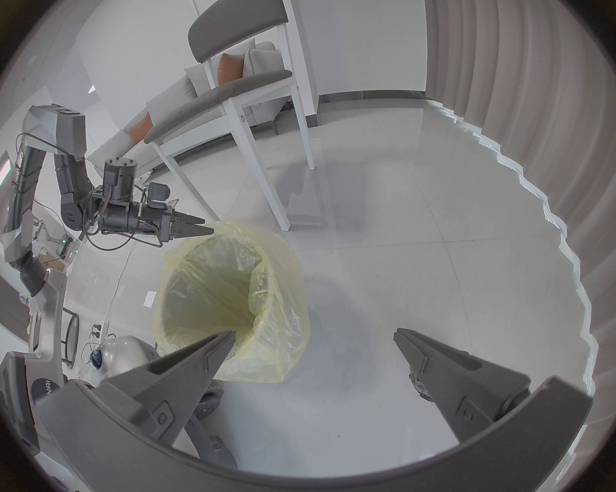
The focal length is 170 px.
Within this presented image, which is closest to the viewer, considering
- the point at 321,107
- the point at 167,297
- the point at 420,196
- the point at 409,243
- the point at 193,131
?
the point at 167,297

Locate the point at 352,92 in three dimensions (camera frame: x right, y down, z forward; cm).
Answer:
(44.9, -157.7, 136.9)

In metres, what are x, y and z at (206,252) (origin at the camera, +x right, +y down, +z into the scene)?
(-0.192, 0.012, 0.298)

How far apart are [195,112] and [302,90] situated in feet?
3.32

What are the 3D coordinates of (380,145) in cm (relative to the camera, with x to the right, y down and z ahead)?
(38.9, -54.7, 81.0)

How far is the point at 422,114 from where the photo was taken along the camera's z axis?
3.363ft

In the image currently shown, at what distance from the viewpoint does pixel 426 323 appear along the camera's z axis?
344 mm

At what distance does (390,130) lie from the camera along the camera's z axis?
90.3 cm

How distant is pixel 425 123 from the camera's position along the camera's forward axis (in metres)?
0.92

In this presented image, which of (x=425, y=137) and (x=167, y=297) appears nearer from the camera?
(x=167, y=297)

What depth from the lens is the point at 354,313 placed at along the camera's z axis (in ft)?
1.32

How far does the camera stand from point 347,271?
470 millimetres

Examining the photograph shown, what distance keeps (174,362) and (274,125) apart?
141.2 centimetres

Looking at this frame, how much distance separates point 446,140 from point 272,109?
1.15 meters

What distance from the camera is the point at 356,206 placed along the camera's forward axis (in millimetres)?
595

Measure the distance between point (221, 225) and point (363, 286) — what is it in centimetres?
36.3

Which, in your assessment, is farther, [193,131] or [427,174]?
[427,174]

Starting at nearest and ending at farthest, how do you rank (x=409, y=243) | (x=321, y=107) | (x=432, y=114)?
(x=409, y=243), (x=432, y=114), (x=321, y=107)

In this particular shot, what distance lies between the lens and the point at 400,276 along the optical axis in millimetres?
427

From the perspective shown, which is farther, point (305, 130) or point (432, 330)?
point (305, 130)

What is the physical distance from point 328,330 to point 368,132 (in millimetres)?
1102

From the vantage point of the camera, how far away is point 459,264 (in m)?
0.40

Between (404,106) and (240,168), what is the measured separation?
1532mm
